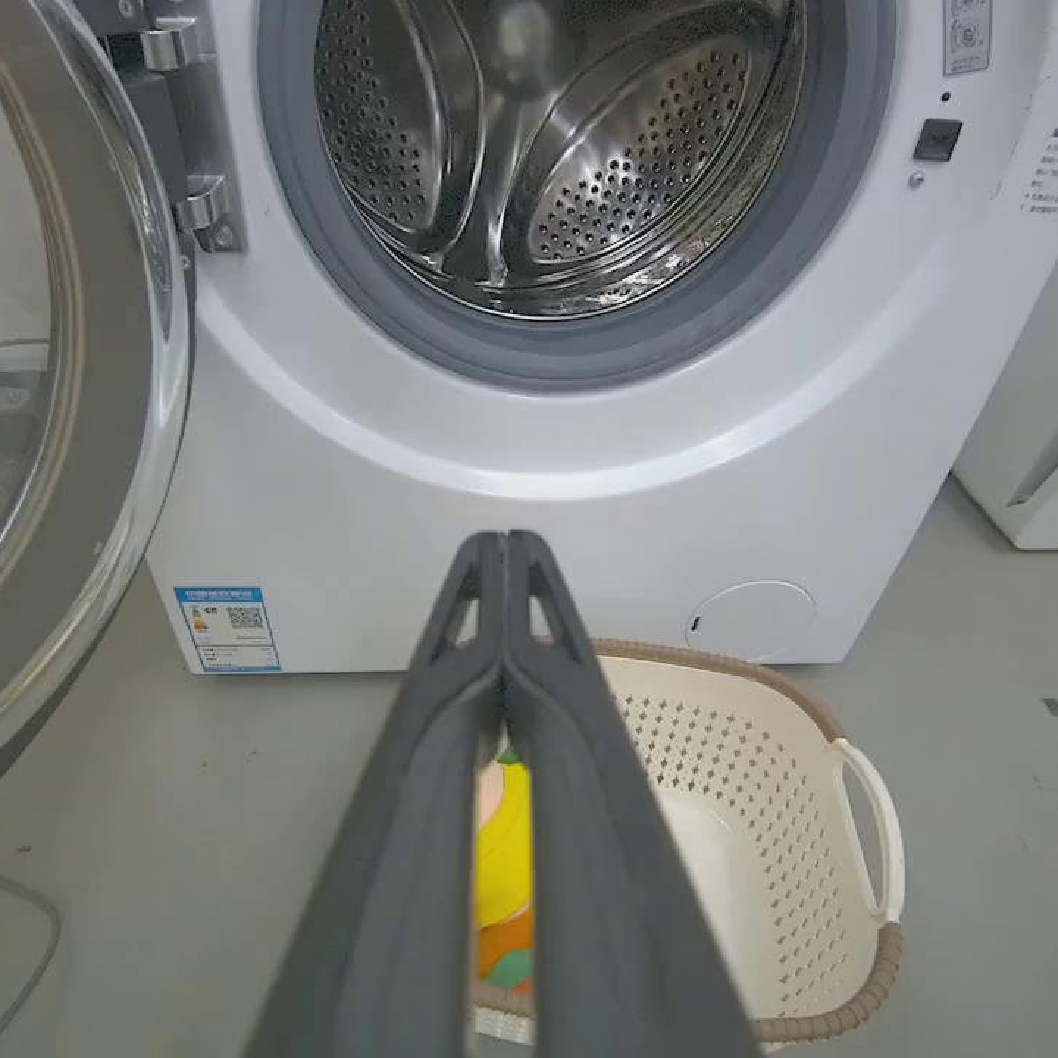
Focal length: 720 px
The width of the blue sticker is 71 millimetres.
